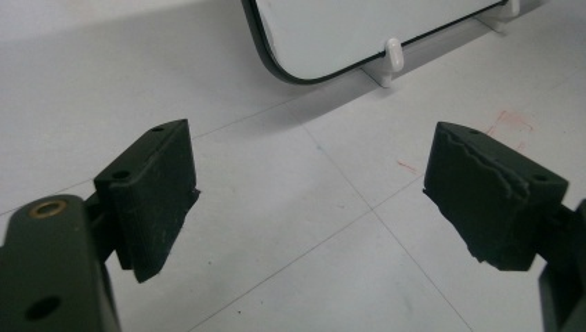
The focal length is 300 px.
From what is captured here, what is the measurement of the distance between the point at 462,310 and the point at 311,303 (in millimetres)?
76

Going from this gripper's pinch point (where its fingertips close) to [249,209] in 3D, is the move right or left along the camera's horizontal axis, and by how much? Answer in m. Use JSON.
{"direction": "left", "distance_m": 0.028}

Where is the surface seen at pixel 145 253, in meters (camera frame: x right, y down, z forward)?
(-0.036, 0.021, 0.073)

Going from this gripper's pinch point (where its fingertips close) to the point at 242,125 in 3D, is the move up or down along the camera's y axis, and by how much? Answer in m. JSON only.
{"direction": "up", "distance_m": 0.022}

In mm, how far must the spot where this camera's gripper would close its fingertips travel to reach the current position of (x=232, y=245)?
71

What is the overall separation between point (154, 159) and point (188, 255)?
0.08 m

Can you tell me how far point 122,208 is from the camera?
0.07 m

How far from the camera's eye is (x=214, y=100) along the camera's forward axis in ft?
0.66

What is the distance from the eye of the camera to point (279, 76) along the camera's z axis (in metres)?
0.17

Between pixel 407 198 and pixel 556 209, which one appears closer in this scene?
pixel 556 209

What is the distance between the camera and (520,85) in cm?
26.0

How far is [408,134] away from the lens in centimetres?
20.8

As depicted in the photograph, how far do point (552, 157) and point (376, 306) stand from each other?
0.590 ft

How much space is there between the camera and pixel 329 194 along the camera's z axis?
174mm

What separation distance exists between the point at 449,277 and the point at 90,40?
28.2 cm

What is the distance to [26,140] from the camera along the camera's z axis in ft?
0.55

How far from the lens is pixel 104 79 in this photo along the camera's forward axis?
0.654 feet

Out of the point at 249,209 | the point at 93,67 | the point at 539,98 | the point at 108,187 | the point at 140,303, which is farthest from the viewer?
the point at 539,98

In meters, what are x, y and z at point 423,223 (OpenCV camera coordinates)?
(0.075, 0.033, 0.172)

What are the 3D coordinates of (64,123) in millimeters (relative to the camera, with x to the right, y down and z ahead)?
(-135, -25, 176)

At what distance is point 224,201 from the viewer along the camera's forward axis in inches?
6.42

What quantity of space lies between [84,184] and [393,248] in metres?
0.17

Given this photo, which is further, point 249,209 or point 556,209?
point 249,209

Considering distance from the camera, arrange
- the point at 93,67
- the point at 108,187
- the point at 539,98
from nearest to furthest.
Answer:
the point at 108,187 < the point at 93,67 < the point at 539,98

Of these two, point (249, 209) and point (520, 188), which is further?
point (249, 209)

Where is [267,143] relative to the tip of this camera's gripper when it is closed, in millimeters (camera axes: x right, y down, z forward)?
(-21, -10, 81)

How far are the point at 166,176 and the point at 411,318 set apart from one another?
129mm
